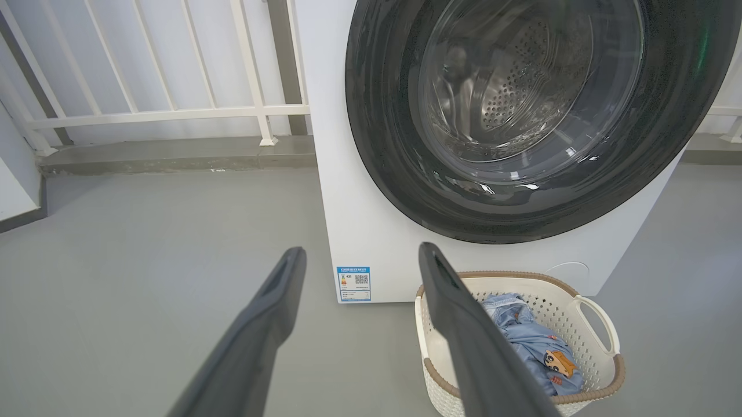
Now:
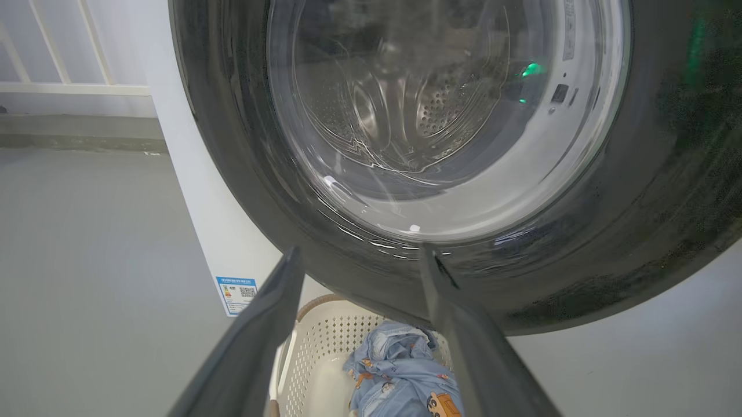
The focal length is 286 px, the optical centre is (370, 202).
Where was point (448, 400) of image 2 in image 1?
[562, 355]
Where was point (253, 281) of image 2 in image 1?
[368, 269]
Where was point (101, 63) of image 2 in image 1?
[166, 91]
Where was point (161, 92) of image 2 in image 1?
[319, 112]
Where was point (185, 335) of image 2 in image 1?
[305, 323]
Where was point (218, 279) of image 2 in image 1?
[338, 269]
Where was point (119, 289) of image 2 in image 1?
[233, 290]
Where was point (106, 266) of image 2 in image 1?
[214, 271]
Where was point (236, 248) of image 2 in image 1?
[359, 240]
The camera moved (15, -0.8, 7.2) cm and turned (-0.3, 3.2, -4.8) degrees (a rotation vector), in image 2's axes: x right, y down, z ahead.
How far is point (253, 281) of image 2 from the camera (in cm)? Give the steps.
Same point in image 1: (368, 269)
Lens distortion: small
Corrected for the turn = (368, 269) rotated by (0.3, -3.2, 4.8) degrees = (346, 267)
Shift in x = 346 - 253 = 93 px
Pixels from centre = 346 - 370 = -24 px
Depth = (focal length * move right - pixels from centre * move ahead) / shift = (286 * 15 - (-24) * 7.2) / 93 = (4290 - (-172.8)) / 93 = 4462.8 / 93 = 48.0 cm
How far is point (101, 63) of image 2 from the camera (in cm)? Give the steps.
Same point in image 1: (166, 91)
Lens distortion: too large to triangulate
Estimated depth ~ 97.0 cm
